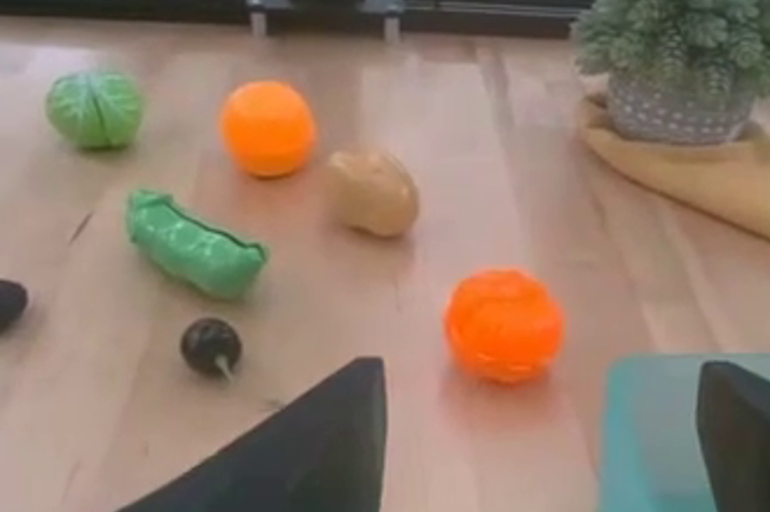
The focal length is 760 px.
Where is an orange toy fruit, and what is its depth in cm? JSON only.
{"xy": [502, 321], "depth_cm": 32.0}
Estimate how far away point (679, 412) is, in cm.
27.5
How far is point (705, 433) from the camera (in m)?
0.105
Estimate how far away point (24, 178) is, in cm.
42.7
